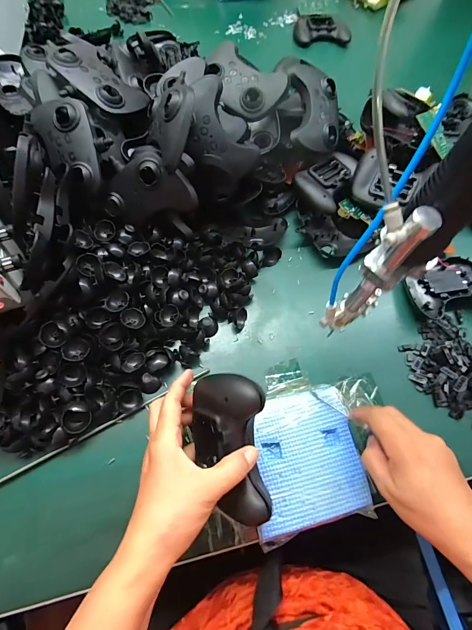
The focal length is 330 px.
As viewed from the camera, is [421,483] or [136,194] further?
[136,194]

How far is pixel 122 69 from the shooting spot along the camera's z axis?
0.458m

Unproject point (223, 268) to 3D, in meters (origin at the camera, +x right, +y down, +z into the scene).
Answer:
(-0.017, -0.063, 0.441)

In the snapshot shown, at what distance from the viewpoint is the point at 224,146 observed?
427mm

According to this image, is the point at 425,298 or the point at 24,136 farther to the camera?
the point at 425,298

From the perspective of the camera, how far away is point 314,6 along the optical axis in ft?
2.489

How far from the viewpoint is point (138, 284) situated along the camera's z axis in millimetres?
397

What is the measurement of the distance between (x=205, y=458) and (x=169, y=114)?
35.2 centimetres

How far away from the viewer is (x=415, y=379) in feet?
1.329

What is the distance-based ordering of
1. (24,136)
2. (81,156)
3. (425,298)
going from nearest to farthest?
(24,136)
(81,156)
(425,298)

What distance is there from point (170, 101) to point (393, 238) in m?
0.287

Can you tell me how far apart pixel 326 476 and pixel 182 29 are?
0.918 meters

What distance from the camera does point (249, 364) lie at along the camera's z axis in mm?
400

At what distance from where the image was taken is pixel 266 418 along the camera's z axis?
360 millimetres

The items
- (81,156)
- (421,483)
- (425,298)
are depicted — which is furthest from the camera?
(425,298)

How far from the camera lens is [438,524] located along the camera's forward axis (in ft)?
0.855

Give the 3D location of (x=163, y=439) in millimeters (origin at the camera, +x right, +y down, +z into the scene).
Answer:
(-59, 101, 267)

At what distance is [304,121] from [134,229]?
291 millimetres

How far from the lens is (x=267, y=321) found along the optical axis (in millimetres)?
429

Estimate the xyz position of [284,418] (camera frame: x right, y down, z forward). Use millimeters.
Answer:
(54, 114, 361)

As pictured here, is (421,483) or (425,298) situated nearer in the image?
(421,483)

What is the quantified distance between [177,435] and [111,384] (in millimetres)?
137

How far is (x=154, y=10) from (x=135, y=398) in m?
0.877
